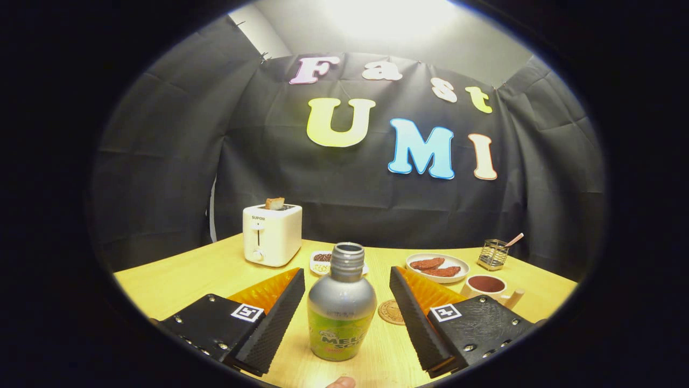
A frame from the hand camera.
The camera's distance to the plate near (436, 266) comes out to 45 centimeters.
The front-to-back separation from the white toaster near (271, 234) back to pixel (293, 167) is 31 centimeters.
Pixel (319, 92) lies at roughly 71 centimeters from the camera.
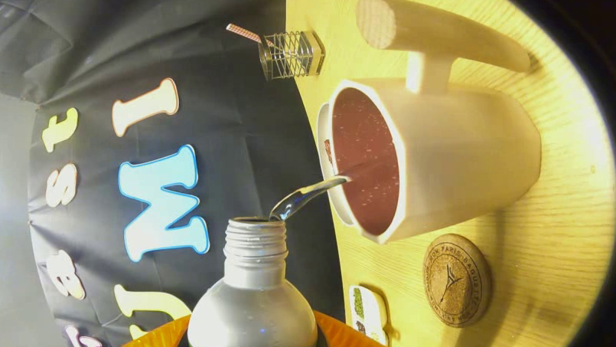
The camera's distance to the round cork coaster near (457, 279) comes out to 15 centimeters.
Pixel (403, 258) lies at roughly 24 centimeters from the camera.
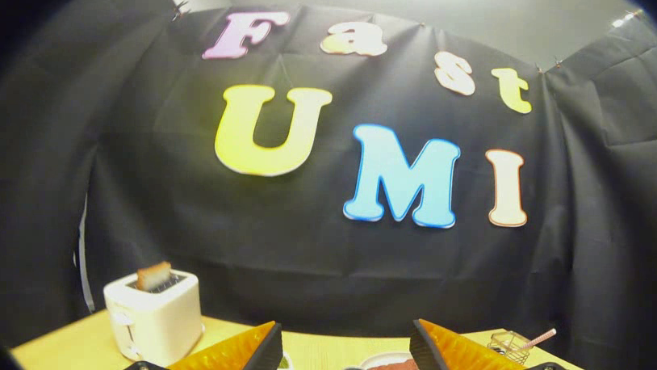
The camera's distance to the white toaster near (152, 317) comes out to 28 centimeters.
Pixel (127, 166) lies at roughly 61 centimeters from the camera.
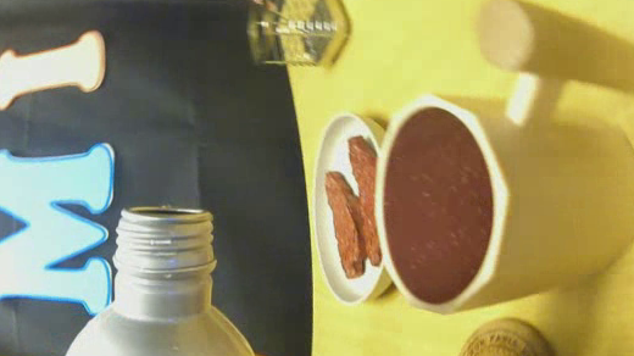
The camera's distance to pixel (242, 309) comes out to 59 centimeters.
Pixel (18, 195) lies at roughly 57 centimeters from the camera.
